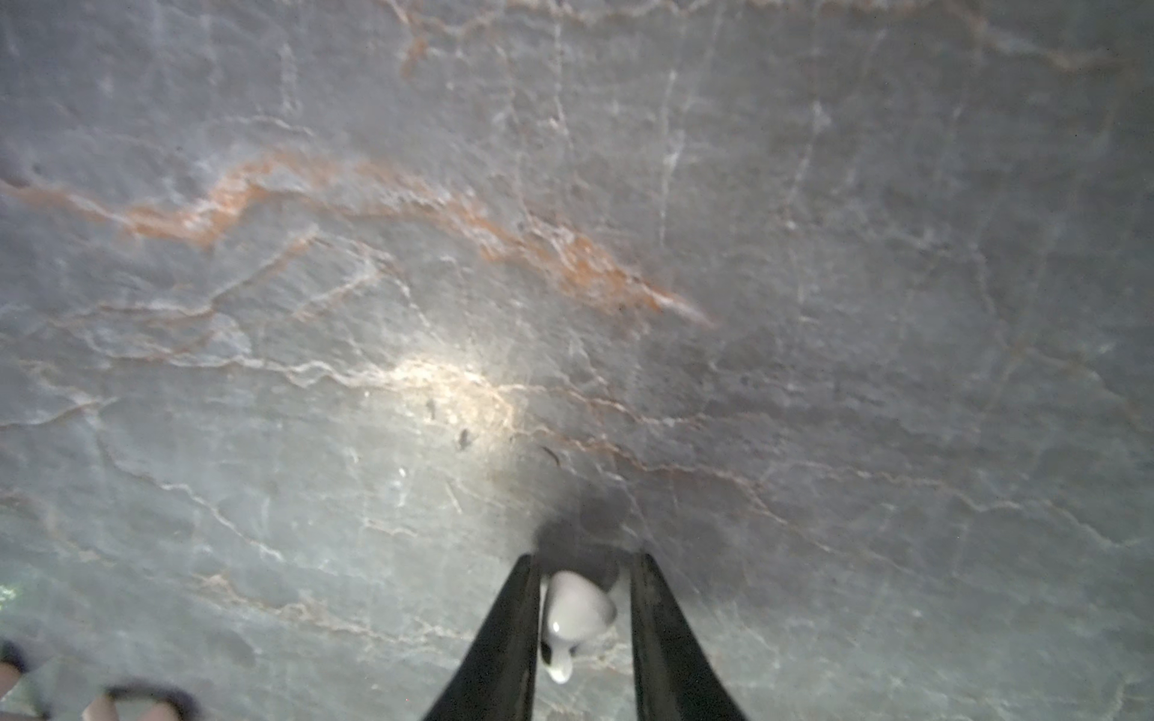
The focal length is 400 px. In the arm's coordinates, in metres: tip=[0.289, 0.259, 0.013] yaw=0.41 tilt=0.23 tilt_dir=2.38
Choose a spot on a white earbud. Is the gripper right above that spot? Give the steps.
White earbud: pixel (579, 611)
Where the gripper would land: (582, 581)
Gap right in the image ≈ 0.000 m
Gap up in the image ≈ -0.001 m
Image right, in the arm's axes = (cos(yaw), sin(yaw)) = (cos(0.41), sin(0.41)) = (0.917, 0.399)
Image up, in the arm's axes = (-sin(yaw), cos(yaw)) = (-0.399, 0.917)
Move = gap right × image right + gap up × image up = 0.000 × (0.917, 0.399) + (-0.001) × (-0.399, 0.917) = (0.000, -0.001) m
Goal = tip + move = (0.289, 0.259) + (0.000, -0.001) = (0.289, 0.258) m
Distance to move = √(0.000² + (-0.001)²) = 0.001 m
Lined up (within 0.02 m)? 0.001 < 0.02, so yes
